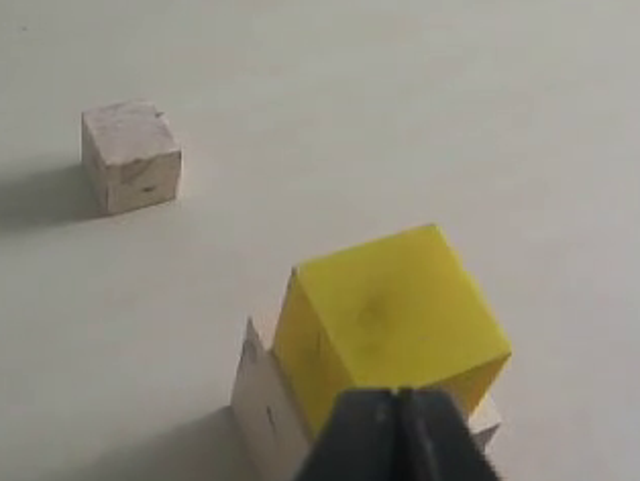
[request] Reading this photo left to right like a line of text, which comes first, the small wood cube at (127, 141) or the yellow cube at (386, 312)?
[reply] the small wood cube
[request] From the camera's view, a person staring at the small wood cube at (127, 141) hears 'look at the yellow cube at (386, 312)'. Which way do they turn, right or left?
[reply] right
